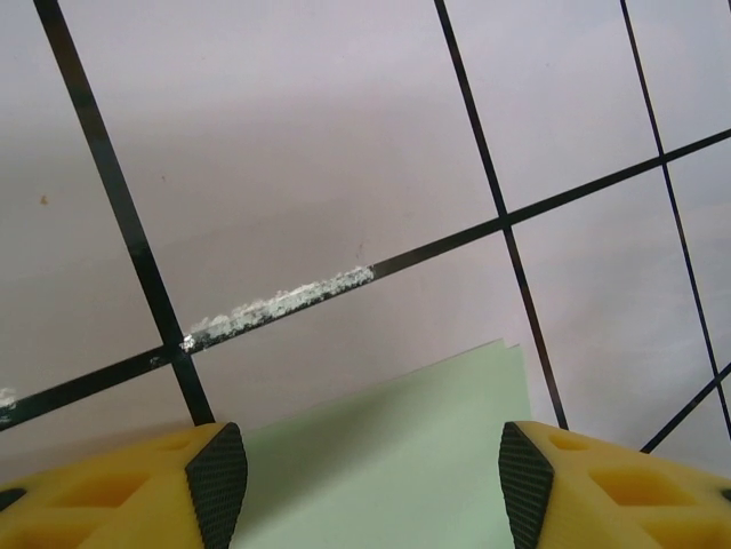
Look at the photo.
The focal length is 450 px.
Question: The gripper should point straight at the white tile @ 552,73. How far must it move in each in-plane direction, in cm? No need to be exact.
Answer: 6 cm right, 7 cm up

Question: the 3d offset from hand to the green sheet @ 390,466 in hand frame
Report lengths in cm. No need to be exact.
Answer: 1 cm right, 2 cm down, 1 cm forward

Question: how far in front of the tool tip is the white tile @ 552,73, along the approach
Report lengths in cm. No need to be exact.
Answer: Roughly 10 cm

